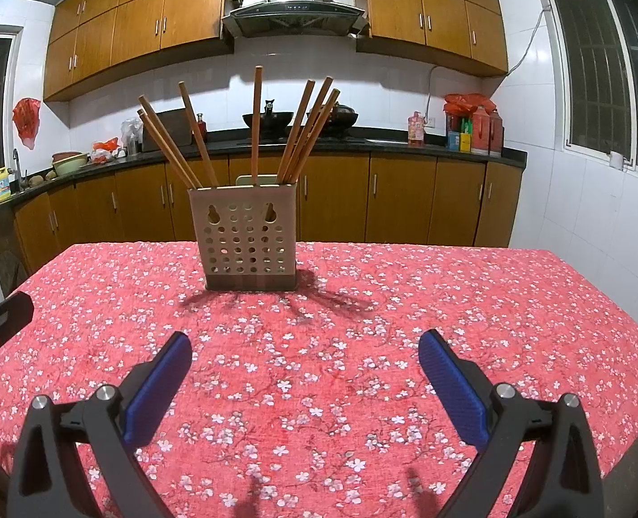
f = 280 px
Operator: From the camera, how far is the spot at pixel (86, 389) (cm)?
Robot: Around 17.8 cm.
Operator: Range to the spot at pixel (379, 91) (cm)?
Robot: Around 173.3 cm.
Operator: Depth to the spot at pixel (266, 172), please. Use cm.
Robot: Around 139.5 cm.
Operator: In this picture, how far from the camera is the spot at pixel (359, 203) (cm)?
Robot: Around 152.2 cm.
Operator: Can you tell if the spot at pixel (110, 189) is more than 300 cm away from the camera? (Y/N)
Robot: N.
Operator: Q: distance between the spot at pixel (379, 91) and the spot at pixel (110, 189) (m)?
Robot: Around 1.969 m.
